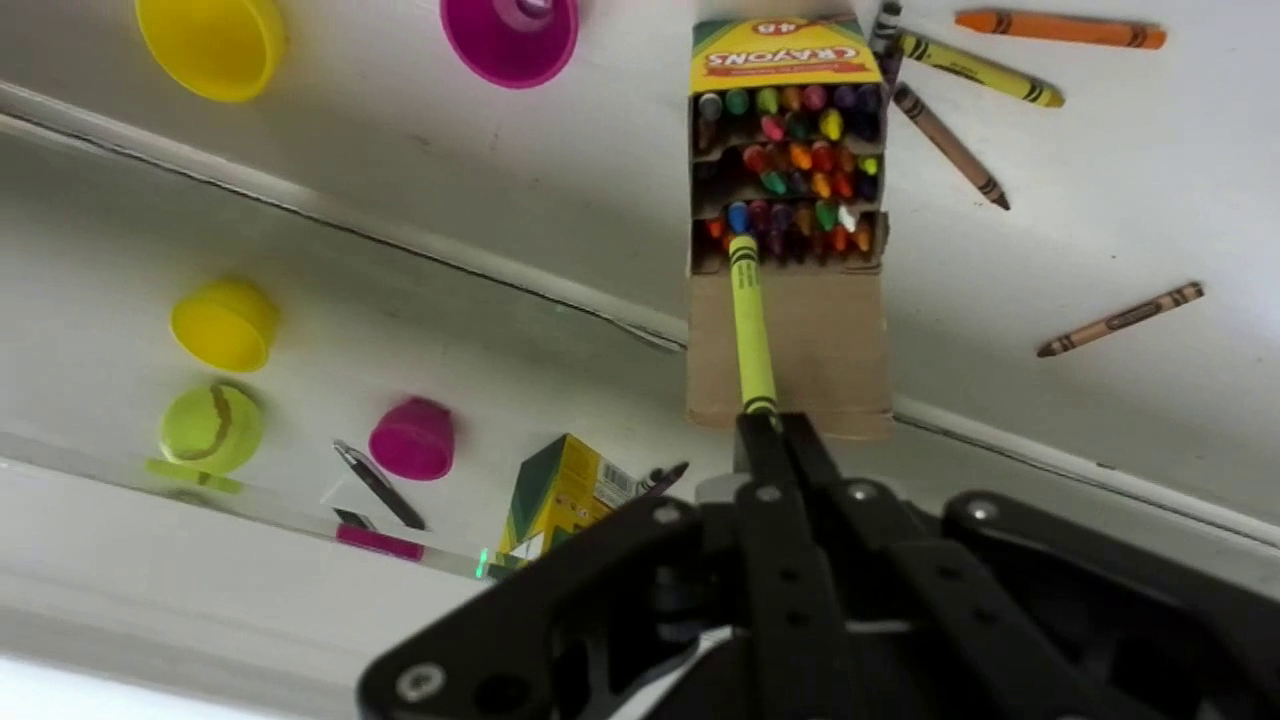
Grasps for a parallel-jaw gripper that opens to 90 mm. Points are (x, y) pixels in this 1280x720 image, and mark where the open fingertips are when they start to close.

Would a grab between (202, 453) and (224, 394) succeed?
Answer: Yes

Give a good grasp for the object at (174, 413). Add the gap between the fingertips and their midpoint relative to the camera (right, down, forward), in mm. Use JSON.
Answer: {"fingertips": [[154, 388], [269, 463]], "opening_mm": 88, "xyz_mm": [-296, 44, 506]}

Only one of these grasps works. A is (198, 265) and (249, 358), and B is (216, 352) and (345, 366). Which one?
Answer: A

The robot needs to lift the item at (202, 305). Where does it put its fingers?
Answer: [[175, 275], [294, 349]]

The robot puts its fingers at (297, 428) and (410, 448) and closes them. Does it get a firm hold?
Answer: No

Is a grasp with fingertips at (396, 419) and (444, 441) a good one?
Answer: No

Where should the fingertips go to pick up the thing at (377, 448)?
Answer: [[367, 411], [472, 449]]

